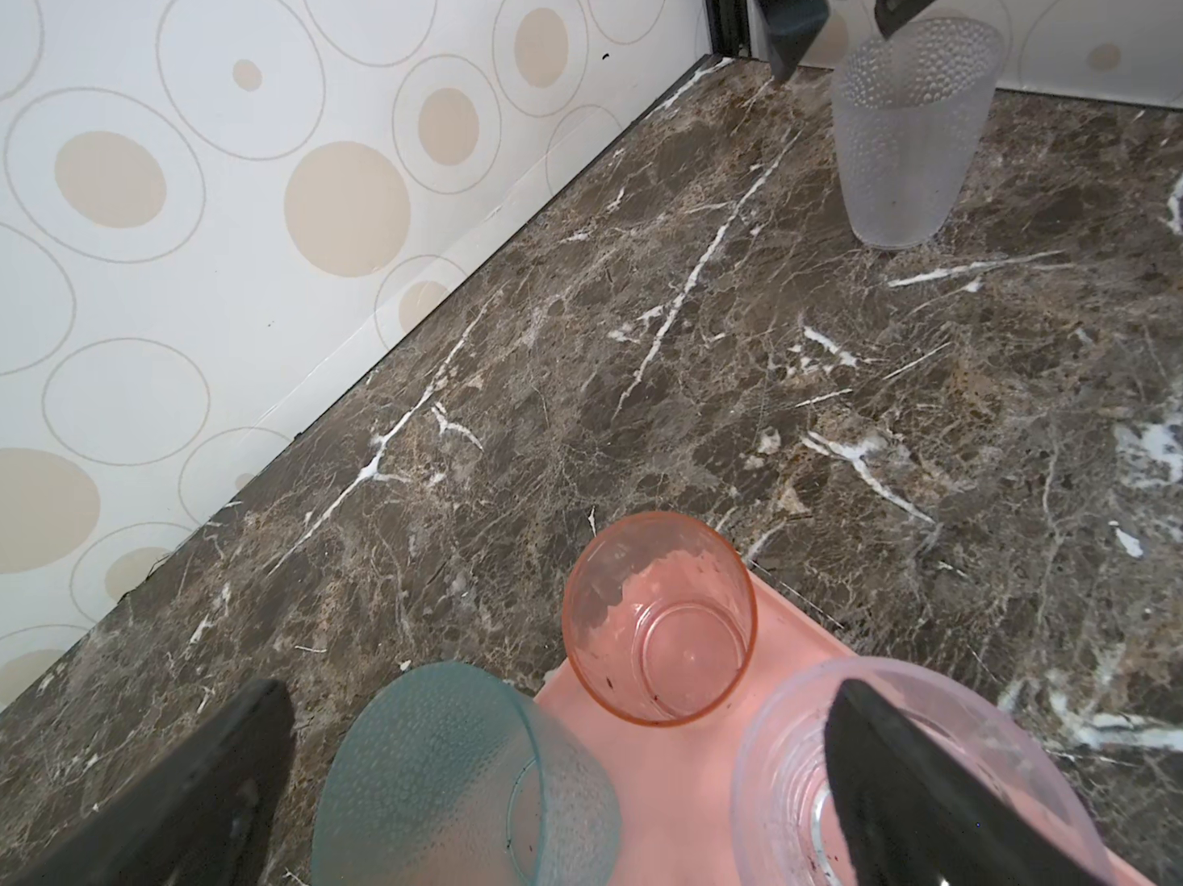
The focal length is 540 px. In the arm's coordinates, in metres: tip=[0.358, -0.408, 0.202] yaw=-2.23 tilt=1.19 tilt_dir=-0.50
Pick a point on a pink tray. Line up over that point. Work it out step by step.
Pink tray: at (670, 767)
Spot straight below the gripper: (718, 813)
Error right in the image ≈ -0.018 m
Error up in the image ≈ 0.017 m
Image right, in the arm's axes = (cos(yaw), sin(yaw)) = (cos(-2.23), sin(-2.23)) = (-0.612, -0.790)
Image up, in the arm's axes = (-sin(yaw), cos(yaw)) = (0.790, -0.612)
Move = error right × image right + error up × image up = -0.018 × (-0.612, -0.790) + 0.017 × (0.790, -0.612) = (0.024, 0.004) m
Target = tip + move = (0.358, -0.408) + (0.024, 0.004) = (0.382, -0.404) m
Length of the move = √(0.024² + 0.004²) = 0.024 m
Lined up before the move (within 0.02 m)? 0.024 ≥ 0.02, so no
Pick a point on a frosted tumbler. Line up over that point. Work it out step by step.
Frosted tumbler: at (917, 81)
Spot straight below the gripper: (718, 813)
Error right in the image ≈ 0.183 m
Error up in the image ≈ 0.296 m
Image right, in the arm's axes = (cos(yaw), sin(yaw)) = (cos(-2.23), sin(-2.23)) = (-0.612, -0.790)
Image up, in the arm's axes = (-sin(yaw), cos(yaw)) = (0.790, -0.612)
Move = error right × image right + error up × image up = 0.183 × (-0.612, -0.790) + 0.296 × (0.790, -0.612) = (0.122, -0.326) m
Target = tip + move = (0.358, -0.408) + (0.122, -0.326) = (0.480, -0.734) m
Length of the move = √(0.122² + (-0.326)²) = 0.348 m
Lined up before the move (within 0.02 m)? 0.348 ≥ 0.02, so no
